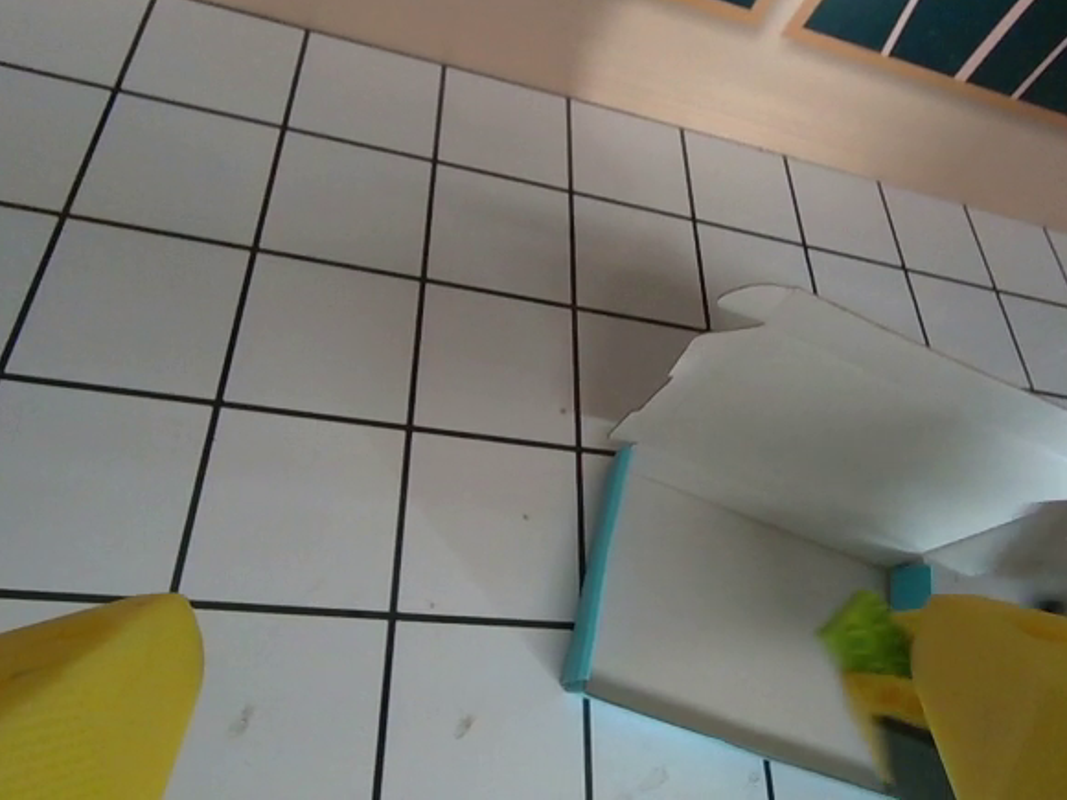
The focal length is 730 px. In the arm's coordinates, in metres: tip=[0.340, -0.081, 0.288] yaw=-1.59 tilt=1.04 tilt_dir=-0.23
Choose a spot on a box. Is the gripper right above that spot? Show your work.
Box: pixel (733, 600)
Where the gripper would land: (334, 749)
Offset right in the image ≈ 0.210 m
Offset up in the image ≈ 0.081 m
Image right, in the arm's axes = (cos(yaw), sin(yaw)) = (cos(-1.59), sin(-1.59)) = (-0.019, -1.000)
Image up, in the arm's axes = (-sin(yaw), cos(yaw)) = (1.000, -0.019)
Move = offset right × image right + offset up × image up = 0.210 × (-0.019, -1.000) + 0.081 × (1.000, -0.019) = (0.077, -0.212) m
Target = tip + move = (0.340, -0.081) + (0.077, -0.212) = (0.417, -0.293) m
Length of the move = √(0.077² + (-0.212)²) = 0.226 m
Lined up (within 0.02 m)? 0.226 ≥ 0.02, so no
